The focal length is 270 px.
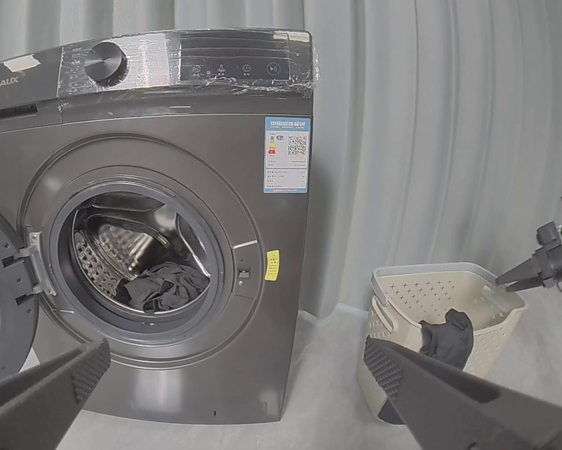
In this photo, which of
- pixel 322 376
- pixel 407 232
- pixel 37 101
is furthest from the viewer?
pixel 407 232

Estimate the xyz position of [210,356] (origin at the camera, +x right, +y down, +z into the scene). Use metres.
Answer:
(-0.131, 0.263, 0.494)

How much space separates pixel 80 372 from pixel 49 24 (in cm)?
109.3

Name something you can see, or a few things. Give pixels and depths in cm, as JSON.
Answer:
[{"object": "dark garment", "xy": [450, 333], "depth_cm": 49.2}, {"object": "laundry basket", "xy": [439, 293], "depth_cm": 77.8}, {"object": "grey washing machine", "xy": [150, 119], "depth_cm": 32.9}]

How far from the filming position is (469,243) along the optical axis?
1044mm

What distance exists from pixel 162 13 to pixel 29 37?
0.454 m

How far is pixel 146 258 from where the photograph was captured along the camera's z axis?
0.742 m

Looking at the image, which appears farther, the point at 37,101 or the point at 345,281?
the point at 345,281

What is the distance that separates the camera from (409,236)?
3.267 ft

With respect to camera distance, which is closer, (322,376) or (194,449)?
(194,449)

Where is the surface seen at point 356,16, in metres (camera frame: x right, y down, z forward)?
(0.257, -0.630, 0.695)

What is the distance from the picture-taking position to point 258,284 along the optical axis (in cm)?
45.8

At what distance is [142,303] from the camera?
54.1cm

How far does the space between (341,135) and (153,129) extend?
0.612 metres

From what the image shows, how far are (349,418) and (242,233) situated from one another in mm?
612

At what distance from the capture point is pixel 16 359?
0.322 metres

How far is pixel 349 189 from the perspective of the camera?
0.910 metres

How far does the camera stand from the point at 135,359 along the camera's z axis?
477 mm
